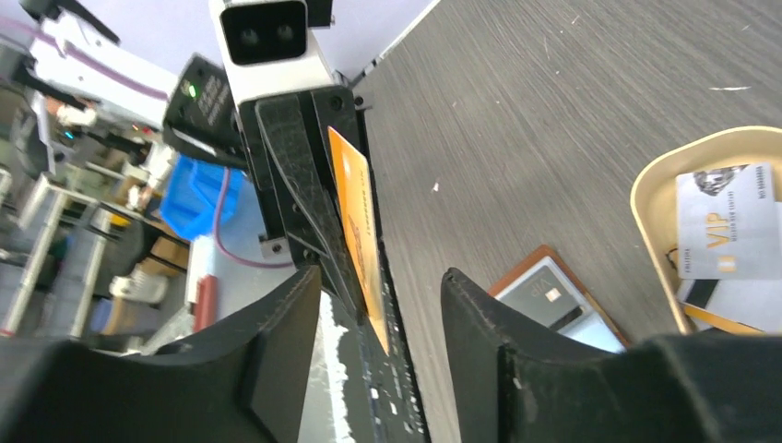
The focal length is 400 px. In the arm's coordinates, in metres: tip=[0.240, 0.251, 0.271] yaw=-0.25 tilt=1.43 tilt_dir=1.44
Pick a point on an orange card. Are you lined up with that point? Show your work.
Orange card: pixel (351, 166)
Spot straight below the gripper: (592, 366)
Gap right in the picture ≈ 0.000 m
Gap up in the picture ≈ 0.041 m
Picture right, in the arm's axes = (cos(yaw), sin(yaw)) = (cos(-0.25), sin(-0.25)) = (0.969, -0.247)
Picture up, in the arm's axes = (-sin(yaw), cos(yaw)) = (0.247, 0.969)
Move = gap right × picture right + gap up × picture up = 0.000 × (0.969, -0.247) + 0.041 × (0.247, 0.969) = (0.010, 0.040) m
Goal = tip + move = (0.240, 0.251) + (0.010, 0.040) = (0.250, 0.291) m
Distance to move = √(0.010² + 0.040²) = 0.041 m
Lined up (within 0.02 m)? 0.041 ≥ 0.02, so no
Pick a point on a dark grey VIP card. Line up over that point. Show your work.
Dark grey VIP card: pixel (541, 299)
Spot straight below the gripper: (592, 366)
Gap right in the picture ≈ -0.024 m
Gap up in the picture ≈ 0.059 m
Picture right, in the arm's axes = (cos(yaw), sin(yaw)) = (cos(-0.25), sin(-0.25)) = (0.969, -0.247)
Picture up, in the arm's axes = (-sin(yaw), cos(yaw)) = (0.247, 0.969)
Move = gap right × picture right + gap up × picture up = -0.024 × (0.969, -0.247) + 0.059 × (0.247, 0.969) = (-0.009, 0.063) m
Goal = tip + move = (0.240, 0.251) + (-0.009, 0.063) = (0.231, 0.314) m
Distance to move = √((-0.009)² + 0.063²) = 0.064 m
Lined up before moving (within 0.02 m)? 0.064 ≥ 0.02, so no
